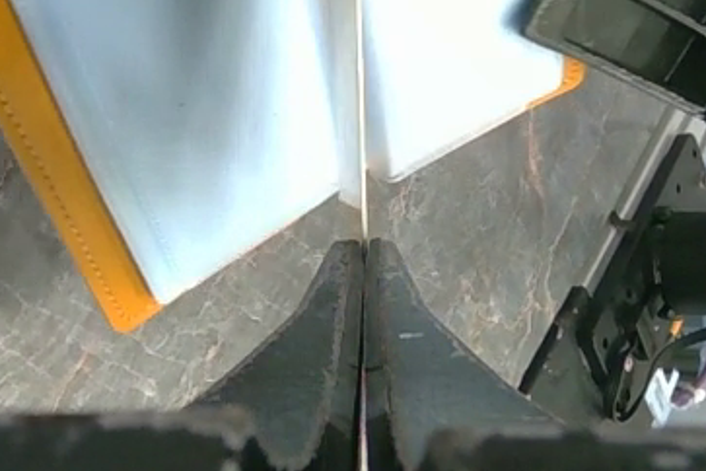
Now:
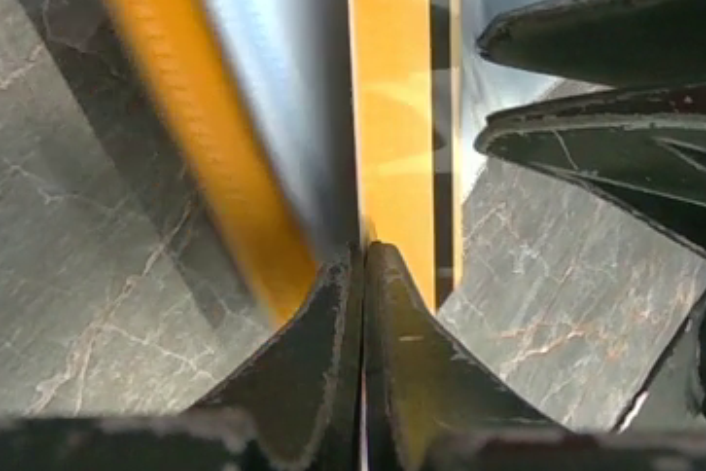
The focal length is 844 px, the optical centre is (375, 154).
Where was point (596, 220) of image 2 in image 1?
[397, 234]
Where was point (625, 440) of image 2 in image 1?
on the gripper
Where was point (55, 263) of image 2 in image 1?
out of view
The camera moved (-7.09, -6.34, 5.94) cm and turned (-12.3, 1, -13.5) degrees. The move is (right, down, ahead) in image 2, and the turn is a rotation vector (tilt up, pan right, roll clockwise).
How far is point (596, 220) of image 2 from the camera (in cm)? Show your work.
In image 1: (397, 234)
Lens distortion: small
With the camera's turn undone = (397, 234) rotated by (12.3, -1, 13.5) degrees = (384, 55)
Shift in x = 384 − 596 = -212 px
Pixels from centre = 384 − 375 = 9 px
Depth = (focal length × move right − pixels from centre × move ahead) / shift = (844 × (-7.09) − 9 × 5.94) / (-212) = (-5983.96 − 53.46) / (-212) = -6037.42 / (-212) = 28.5 cm
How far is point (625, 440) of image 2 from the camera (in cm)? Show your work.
In image 1: it moves with the camera, so can't triangulate
Depth by eye ≈ 3.4 cm
